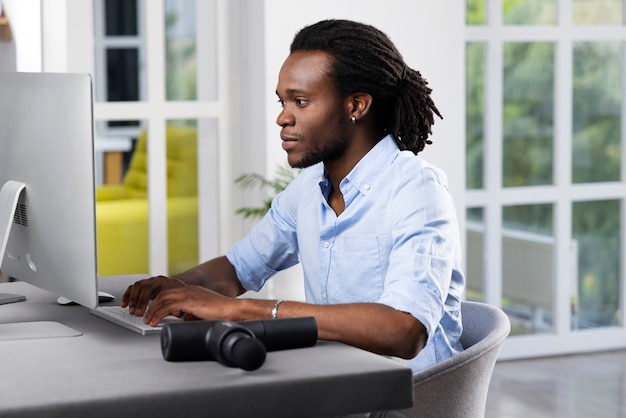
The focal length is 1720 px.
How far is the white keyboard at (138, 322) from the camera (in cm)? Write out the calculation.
Opposite edges: (97, 306), (178, 322)
Physical span ~ 14.1 cm
Apparent span = sqrt((178 - 97)**2 + (322 - 306)**2) = 83 px
Distance = focal length * physical span / apparent span = 1720 * 14.1 / 83 = 292.2 cm
